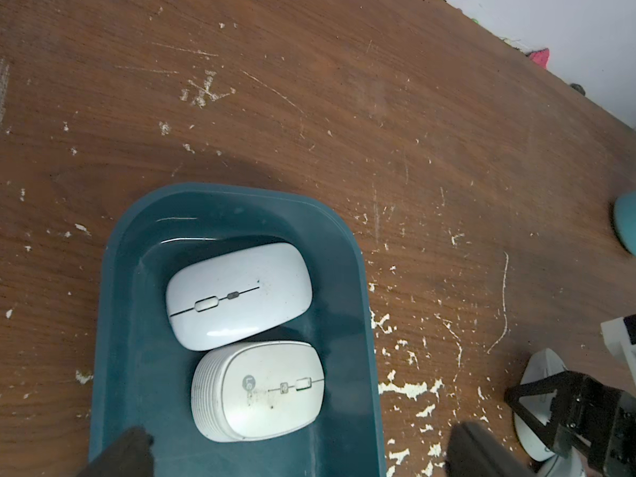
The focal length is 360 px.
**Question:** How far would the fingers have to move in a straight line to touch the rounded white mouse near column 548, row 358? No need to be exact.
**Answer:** 40 cm

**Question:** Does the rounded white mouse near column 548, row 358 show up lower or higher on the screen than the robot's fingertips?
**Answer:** higher

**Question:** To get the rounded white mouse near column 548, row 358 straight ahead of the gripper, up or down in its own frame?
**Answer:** down

